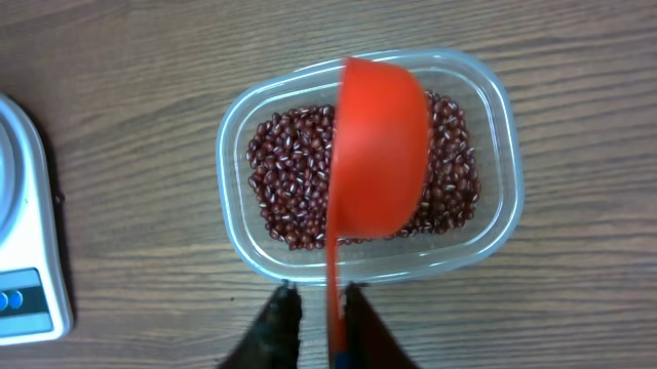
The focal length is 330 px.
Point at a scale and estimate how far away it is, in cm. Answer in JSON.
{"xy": [35, 308], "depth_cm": 26.8}
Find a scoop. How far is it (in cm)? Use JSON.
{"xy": [380, 139], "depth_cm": 9.3}
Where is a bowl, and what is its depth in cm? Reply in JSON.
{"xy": [400, 259], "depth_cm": 17.7}
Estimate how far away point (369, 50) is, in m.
0.248
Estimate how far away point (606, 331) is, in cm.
22.3
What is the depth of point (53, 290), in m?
0.265
